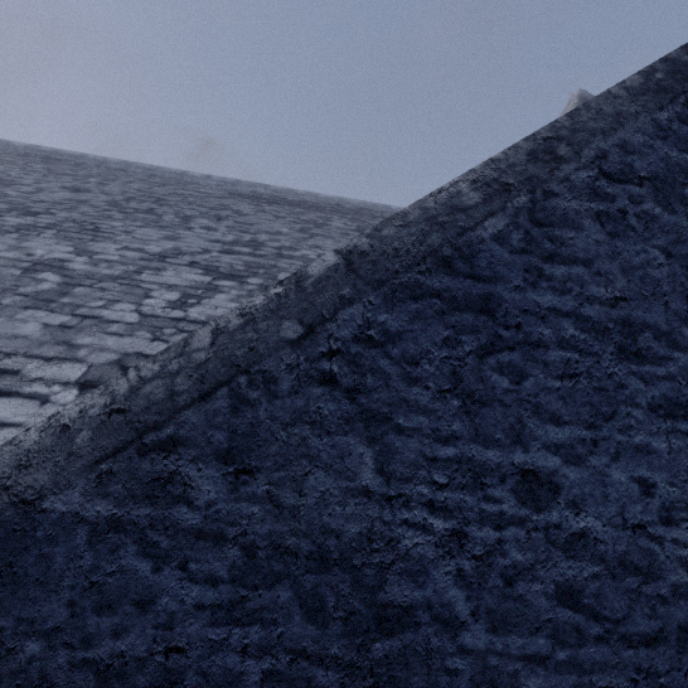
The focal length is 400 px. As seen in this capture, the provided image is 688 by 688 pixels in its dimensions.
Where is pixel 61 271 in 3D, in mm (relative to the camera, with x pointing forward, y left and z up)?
(4355, 2984, 758)

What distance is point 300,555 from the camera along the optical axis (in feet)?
5.58

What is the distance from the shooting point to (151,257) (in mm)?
4998

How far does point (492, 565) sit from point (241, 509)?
1.16 metres

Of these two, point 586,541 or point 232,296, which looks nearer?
point 586,541

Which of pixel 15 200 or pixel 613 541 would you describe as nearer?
pixel 613 541

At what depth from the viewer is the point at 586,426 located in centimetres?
197

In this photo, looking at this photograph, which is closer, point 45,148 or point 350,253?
point 350,253

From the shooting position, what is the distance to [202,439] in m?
1.74

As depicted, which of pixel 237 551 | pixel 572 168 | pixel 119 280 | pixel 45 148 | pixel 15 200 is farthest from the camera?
pixel 45 148

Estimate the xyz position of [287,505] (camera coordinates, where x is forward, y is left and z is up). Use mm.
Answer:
(1731, 242, -706)

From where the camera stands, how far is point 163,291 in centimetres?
431

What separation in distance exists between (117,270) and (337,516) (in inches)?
161

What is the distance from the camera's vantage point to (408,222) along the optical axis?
2149 millimetres

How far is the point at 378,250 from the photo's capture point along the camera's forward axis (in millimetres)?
2068

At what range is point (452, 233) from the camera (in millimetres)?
2097

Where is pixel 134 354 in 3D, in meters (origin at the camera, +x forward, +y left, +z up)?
(3.33, 1.71, -0.09)

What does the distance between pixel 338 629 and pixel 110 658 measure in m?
0.90

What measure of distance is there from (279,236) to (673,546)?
5843 mm

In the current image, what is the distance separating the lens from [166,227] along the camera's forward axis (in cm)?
597

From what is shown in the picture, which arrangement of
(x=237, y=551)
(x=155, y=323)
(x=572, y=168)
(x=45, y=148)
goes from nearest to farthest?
1. (x=237, y=551)
2. (x=572, y=168)
3. (x=155, y=323)
4. (x=45, y=148)

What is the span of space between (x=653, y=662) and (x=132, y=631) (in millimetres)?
2312

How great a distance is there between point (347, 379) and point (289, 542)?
75 centimetres
